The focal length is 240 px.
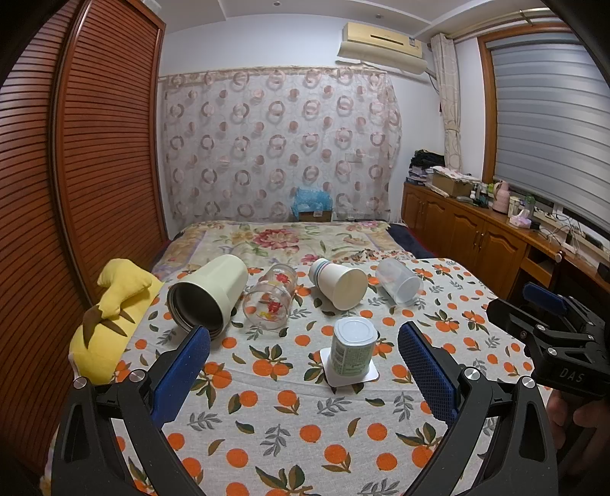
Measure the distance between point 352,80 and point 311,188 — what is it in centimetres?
118.2

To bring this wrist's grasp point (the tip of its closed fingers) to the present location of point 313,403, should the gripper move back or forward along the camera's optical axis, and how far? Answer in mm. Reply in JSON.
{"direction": "forward", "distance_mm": 89}

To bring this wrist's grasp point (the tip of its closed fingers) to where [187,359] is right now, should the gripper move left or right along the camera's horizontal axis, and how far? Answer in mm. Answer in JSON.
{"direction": "left", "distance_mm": 49}

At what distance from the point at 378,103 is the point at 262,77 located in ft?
3.70

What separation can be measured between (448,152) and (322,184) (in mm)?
1314

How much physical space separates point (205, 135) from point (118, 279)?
1.86 m

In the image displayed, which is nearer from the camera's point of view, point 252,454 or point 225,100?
point 252,454

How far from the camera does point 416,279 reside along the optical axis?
13.99 inches

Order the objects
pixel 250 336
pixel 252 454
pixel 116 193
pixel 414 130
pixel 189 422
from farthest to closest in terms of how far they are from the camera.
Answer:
pixel 414 130
pixel 116 193
pixel 250 336
pixel 189 422
pixel 252 454

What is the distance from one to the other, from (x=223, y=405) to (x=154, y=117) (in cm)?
142.8

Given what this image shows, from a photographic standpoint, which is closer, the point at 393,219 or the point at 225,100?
the point at 225,100

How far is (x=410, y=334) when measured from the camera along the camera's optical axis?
0.306 feet

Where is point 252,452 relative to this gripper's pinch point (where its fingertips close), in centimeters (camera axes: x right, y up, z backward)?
(-5.0, -14.8, -3.2)

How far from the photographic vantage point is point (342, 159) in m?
2.08

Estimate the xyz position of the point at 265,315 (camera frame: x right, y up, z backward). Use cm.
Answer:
(-6.0, -8.5, -34.7)

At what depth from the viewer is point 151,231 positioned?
3.522 feet

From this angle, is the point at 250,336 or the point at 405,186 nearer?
the point at 250,336

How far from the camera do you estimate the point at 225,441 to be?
0.17 meters

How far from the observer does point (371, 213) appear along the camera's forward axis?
7.528 feet

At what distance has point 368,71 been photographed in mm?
1666

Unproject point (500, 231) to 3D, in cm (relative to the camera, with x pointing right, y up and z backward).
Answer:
(122.7, 17.5, -108.6)

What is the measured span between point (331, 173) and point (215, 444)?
7.351ft

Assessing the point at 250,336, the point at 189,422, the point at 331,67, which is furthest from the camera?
the point at 331,67

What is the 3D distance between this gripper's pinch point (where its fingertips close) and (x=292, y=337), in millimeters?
196

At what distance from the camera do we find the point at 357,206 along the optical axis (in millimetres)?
2263

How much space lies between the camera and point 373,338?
0.23 m

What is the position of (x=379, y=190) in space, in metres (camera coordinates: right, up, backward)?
(0.745, 0.693, -2.203)
